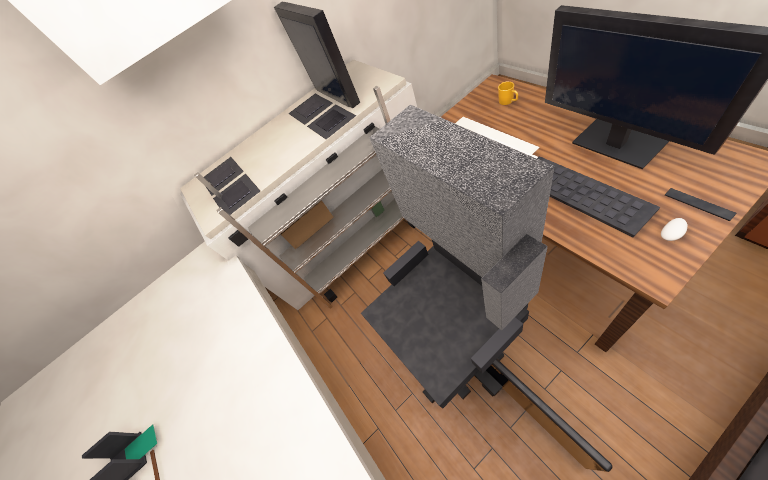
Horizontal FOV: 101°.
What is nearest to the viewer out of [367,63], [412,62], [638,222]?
[638,222]

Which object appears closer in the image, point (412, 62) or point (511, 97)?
point (511, 97)

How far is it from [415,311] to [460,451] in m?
0.783

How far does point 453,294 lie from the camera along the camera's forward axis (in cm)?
141.1

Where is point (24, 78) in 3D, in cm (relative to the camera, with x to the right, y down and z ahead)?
(-150.1, -67.4, 133.7)

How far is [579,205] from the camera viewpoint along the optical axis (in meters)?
1.277

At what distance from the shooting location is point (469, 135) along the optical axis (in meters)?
0.827

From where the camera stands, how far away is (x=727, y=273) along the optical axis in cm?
165.2

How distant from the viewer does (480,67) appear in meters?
2.974

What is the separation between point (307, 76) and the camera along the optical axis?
2.047m

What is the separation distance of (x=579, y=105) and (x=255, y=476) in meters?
1.865

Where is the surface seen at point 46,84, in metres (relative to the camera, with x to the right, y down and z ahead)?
(-1.458, -0.672, 1.383)

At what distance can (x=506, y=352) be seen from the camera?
1762 millimetres

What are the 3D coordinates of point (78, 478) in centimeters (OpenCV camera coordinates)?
(-124.7, 97.4, 130.7)

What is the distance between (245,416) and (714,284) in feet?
7.588

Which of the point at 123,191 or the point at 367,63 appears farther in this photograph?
the point at 367,63

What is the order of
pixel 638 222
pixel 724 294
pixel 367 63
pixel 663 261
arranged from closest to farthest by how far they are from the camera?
pixel 663 261
pixel 638 222
pixel 724 294
pixel 367 63

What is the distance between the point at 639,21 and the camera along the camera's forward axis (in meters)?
0.982

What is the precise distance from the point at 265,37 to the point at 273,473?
2.072 m

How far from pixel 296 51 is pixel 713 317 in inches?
103.13

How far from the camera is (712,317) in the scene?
1.571 metres

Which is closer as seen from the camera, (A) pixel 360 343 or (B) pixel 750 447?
(B) pixel 750 447

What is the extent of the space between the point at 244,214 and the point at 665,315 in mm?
2221
